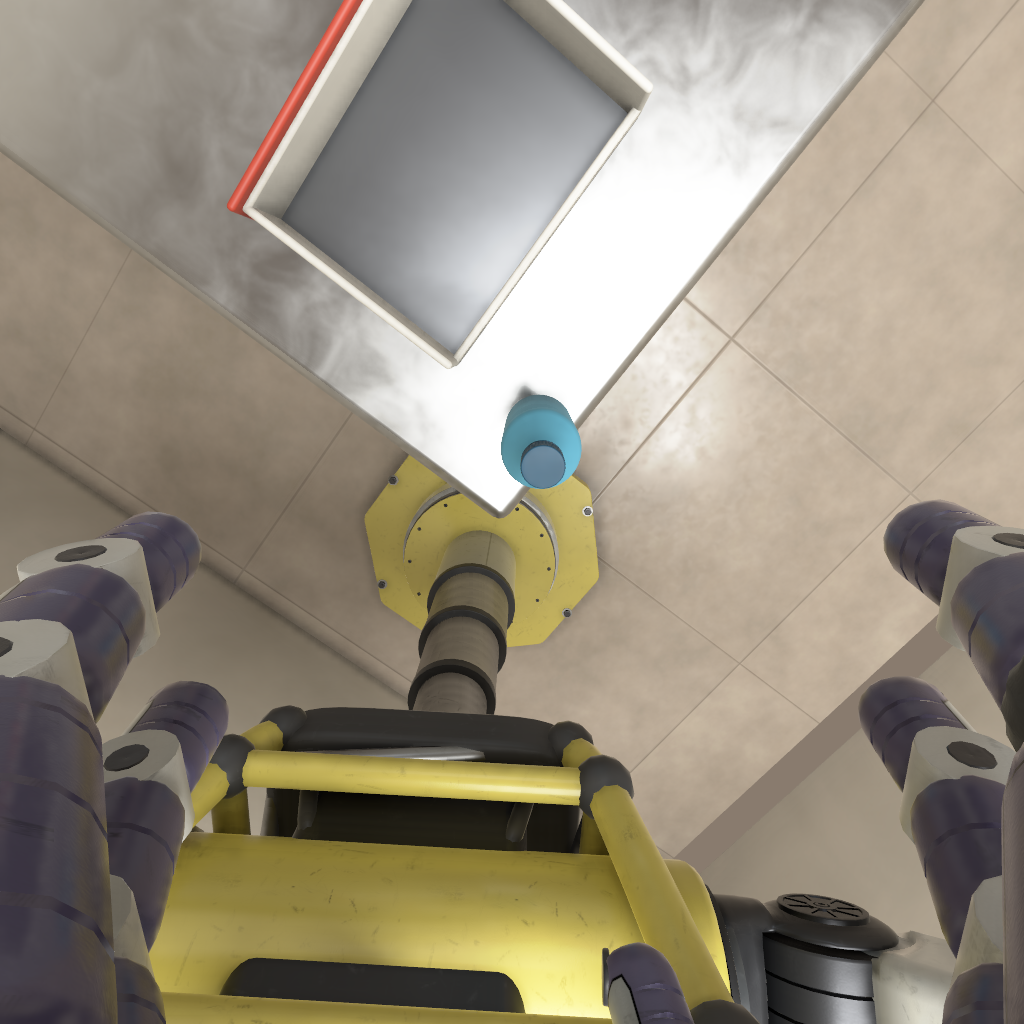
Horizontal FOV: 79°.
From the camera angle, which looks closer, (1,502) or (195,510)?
(1,502)

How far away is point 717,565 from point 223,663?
120.6 cm

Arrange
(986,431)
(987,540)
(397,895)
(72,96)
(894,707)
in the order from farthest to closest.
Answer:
(986,431) → (72,96) → (397,895) → (894,707) → (987,540)

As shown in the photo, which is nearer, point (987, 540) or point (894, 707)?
point (987, 540)

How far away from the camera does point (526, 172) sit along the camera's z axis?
0.573 meters

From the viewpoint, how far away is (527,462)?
1.528 feet

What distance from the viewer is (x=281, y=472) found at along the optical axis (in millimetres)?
1547

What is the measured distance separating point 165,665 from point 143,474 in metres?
0.538

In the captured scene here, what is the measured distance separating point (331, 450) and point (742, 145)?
46.31 inches

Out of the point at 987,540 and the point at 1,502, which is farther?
the point at 1,502

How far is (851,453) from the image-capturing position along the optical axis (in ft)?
4.922

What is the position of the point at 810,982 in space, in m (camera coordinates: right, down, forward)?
(0.223, 0.352, 0.464)

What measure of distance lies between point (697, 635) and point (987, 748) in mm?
1552

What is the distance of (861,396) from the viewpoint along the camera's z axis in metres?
1.461

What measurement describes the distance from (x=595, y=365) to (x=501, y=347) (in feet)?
0.318

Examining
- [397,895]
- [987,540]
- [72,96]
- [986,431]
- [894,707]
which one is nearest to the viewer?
[987,540]

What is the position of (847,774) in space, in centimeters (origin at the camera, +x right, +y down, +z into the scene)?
(89.9, 70.3, 166.3)

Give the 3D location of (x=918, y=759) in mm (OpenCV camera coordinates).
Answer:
(107, 65, 164)

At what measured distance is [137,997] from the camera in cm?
11.2

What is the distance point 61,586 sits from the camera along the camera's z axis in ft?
0.429

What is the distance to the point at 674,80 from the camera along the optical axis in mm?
556

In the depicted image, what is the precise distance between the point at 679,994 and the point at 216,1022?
0.280m

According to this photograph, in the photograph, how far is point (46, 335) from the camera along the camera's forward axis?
1465 mm
